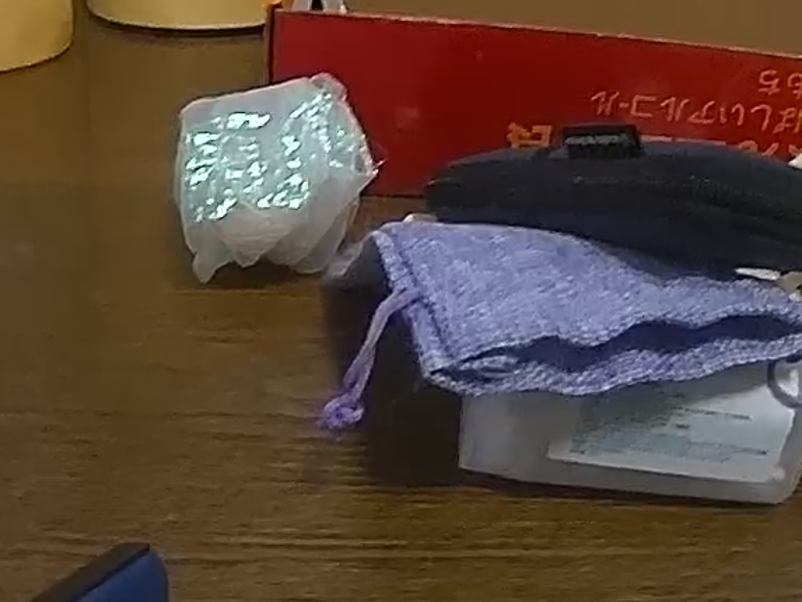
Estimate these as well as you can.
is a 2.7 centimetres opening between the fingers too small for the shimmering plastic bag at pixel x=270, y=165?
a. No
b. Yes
b
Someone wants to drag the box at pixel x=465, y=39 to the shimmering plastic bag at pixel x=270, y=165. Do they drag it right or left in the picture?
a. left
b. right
a
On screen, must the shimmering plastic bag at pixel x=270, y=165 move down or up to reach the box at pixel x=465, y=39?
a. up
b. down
a
